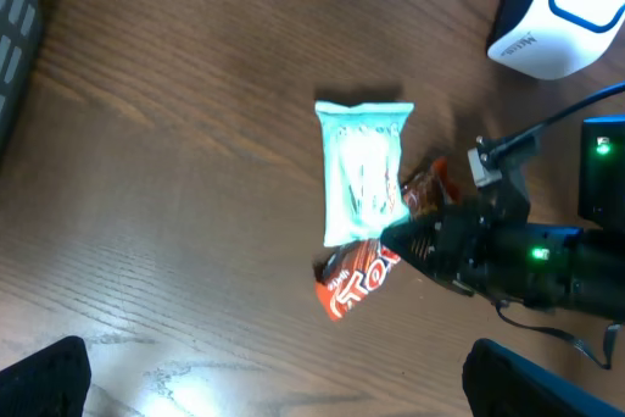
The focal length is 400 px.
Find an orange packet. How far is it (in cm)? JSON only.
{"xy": [351, 274], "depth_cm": 36.8}
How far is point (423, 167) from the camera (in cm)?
39.9
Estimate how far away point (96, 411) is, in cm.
35.7
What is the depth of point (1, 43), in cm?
25.8
